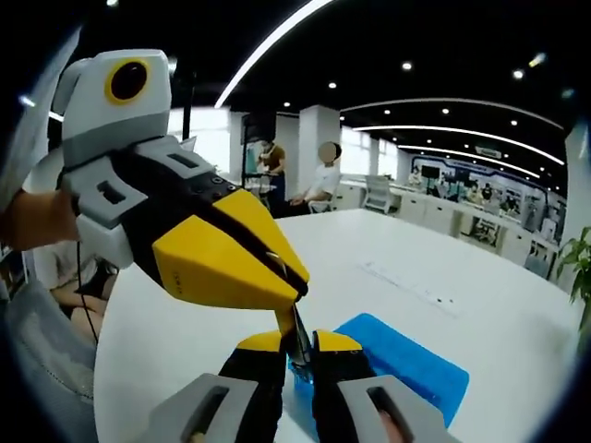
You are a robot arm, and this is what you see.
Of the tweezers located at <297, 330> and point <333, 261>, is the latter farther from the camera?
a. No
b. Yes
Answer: b
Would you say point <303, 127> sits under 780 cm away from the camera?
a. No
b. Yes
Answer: b
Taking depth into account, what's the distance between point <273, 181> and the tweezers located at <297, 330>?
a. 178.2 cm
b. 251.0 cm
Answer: b
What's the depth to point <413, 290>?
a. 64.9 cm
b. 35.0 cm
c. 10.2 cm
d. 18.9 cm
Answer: b
